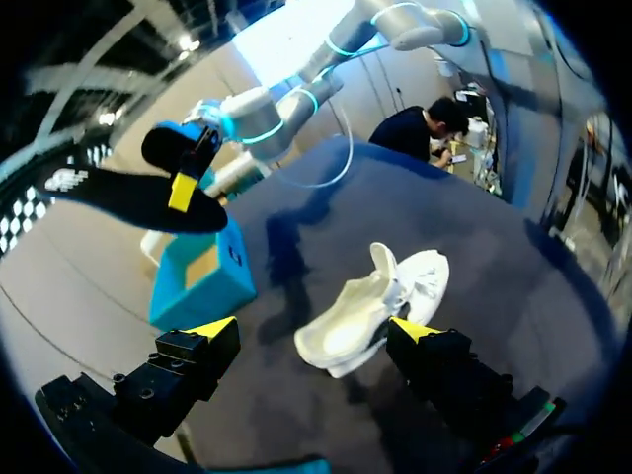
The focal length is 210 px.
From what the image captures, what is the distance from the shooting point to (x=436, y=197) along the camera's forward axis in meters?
0.470

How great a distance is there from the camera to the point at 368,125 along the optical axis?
208.0 centimetres

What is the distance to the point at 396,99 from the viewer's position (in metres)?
1.876

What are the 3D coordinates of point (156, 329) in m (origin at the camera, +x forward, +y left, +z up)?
(1.579, 1.643, -0.909)

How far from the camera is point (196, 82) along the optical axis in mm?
1397

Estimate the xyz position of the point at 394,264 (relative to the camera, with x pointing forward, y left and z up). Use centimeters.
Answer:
(23.3, -9.5, -2.6)

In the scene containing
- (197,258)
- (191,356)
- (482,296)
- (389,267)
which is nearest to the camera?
(191,356)

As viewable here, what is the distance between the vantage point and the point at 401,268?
315 mm

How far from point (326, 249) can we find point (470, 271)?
0.338m

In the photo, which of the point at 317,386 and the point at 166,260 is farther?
the point at 166,260

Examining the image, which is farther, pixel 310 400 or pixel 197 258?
pixel 197 258

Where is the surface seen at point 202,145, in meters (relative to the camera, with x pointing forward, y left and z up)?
(0.220, 0.142, 0.124)

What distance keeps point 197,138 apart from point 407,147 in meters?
1.013

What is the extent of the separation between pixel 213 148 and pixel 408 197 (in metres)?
0.476

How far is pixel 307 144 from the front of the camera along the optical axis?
2138 mm

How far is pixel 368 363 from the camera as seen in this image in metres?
0.300

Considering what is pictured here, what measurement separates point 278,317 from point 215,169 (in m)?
2.186

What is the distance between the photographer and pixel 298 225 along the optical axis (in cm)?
62.7

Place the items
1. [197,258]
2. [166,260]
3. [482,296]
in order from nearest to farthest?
1. [482,296]
2. [166,260]
3. [197,258]

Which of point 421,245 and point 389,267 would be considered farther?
point 421,245

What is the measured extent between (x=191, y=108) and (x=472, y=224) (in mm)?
2454

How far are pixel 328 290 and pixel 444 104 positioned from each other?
975mm

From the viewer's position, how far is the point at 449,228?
0.398 metres
